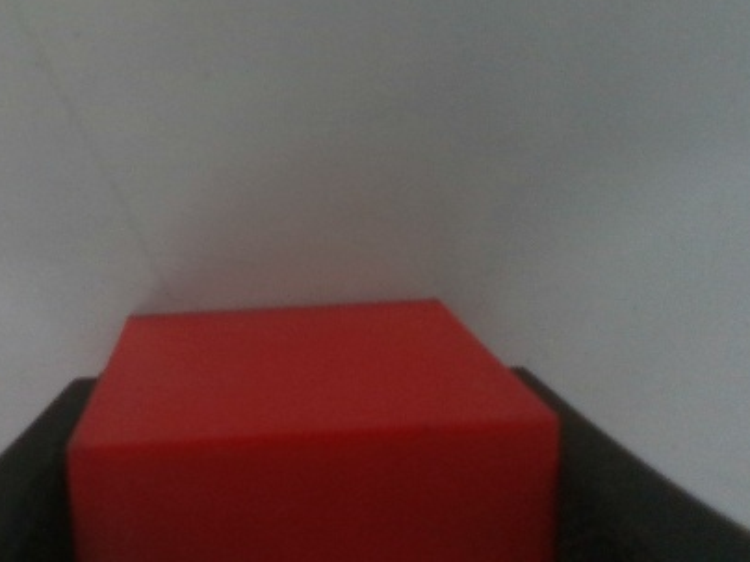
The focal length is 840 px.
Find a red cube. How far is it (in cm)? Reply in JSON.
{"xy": [320, 433], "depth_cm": 9.4}
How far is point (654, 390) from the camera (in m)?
0.14
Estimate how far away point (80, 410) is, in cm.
10.5
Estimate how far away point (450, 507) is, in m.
0.10
